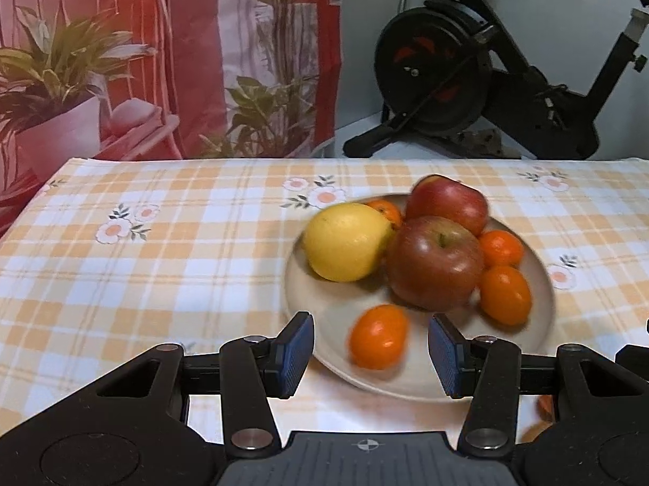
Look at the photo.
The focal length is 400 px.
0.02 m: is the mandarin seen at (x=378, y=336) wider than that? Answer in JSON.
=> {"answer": true}
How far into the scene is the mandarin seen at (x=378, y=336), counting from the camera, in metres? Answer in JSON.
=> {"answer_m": 0.223}
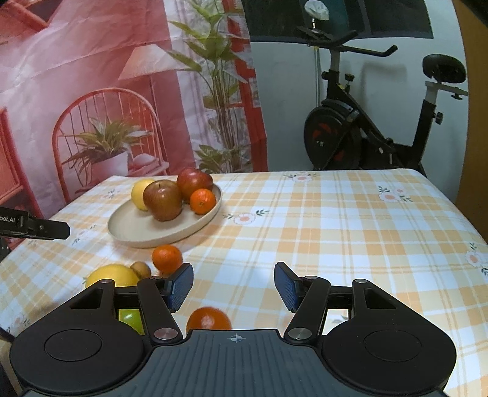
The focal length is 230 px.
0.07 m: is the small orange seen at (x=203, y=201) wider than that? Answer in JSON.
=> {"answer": false}
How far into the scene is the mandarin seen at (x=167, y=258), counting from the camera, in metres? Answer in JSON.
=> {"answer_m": 0.237}
